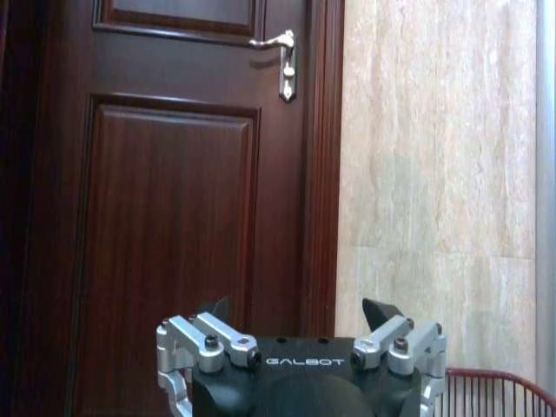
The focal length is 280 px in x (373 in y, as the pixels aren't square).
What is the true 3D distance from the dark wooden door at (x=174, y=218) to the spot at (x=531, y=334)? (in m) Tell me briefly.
Roughly 0.881m.
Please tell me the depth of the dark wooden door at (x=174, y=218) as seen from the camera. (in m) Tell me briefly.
The dark wooden door at (x=174, y=218) sits about 0.710m away.
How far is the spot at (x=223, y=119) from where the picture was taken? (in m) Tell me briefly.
Its depth is about 0.734m.
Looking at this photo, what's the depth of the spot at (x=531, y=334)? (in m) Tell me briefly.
Looks like 0.654m.
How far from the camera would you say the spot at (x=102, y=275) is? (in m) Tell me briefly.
I'd say 0.686m.
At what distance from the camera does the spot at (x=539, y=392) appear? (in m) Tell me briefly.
I'd estimate 0.572m.
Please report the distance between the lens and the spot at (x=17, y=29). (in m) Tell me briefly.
Somewhere near 0.630m.
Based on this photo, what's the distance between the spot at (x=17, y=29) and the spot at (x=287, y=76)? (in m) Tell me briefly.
Estimated: 0.618m.
